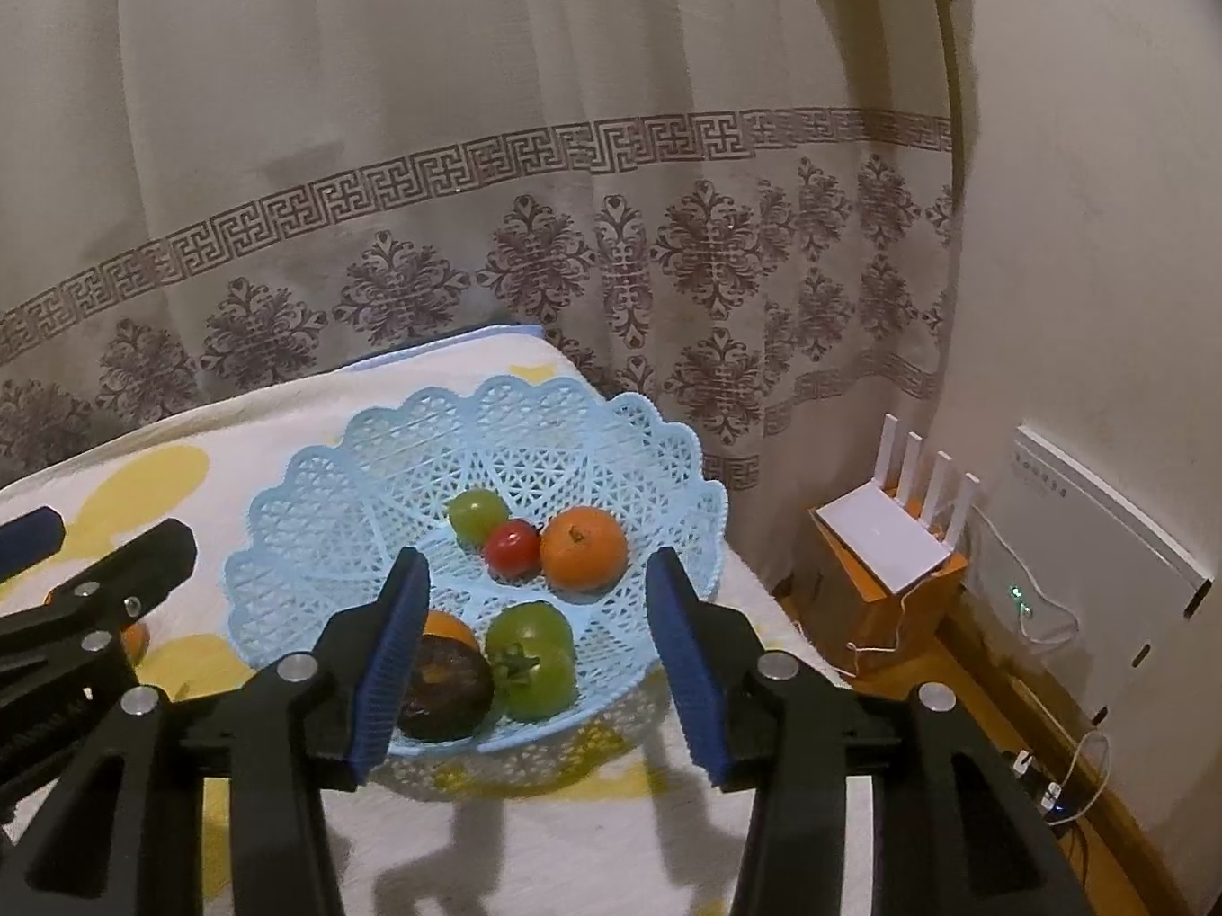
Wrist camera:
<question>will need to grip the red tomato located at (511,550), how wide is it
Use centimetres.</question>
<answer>Just about 2.7 cm.</answer>
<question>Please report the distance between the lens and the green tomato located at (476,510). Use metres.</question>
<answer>Approximately 0.265 m.</answer>
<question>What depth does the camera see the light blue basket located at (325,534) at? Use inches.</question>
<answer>About 10.4 in from the camera.</answer>
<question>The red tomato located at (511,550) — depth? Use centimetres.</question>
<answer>The red tomato located at (511,550) sits about 24.6 cm away.</answer>
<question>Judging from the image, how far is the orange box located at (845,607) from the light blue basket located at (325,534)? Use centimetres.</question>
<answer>It comes to 82.7 cm.</answer>
